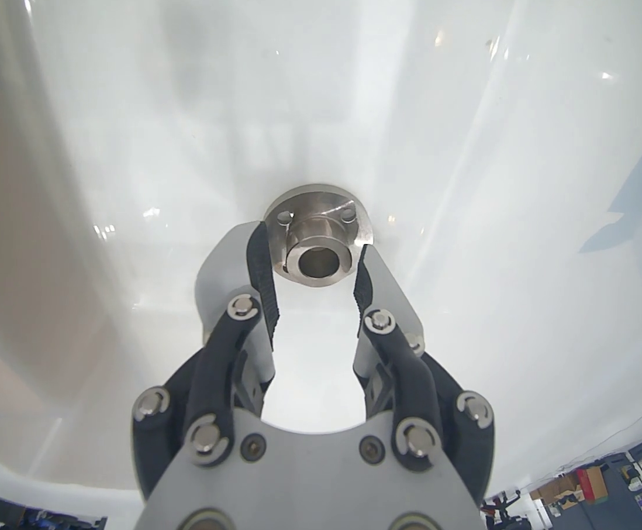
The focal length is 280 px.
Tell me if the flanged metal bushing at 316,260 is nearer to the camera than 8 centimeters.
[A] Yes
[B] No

B

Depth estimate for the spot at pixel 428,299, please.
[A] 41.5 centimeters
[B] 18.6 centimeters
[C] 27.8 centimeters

B

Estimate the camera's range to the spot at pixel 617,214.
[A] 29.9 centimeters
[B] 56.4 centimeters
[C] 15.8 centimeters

C

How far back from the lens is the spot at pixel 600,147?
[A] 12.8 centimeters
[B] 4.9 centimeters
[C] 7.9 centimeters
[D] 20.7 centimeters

A

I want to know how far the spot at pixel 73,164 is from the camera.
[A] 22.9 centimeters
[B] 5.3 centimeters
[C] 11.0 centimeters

C

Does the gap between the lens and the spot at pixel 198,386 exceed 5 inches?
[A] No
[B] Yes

A

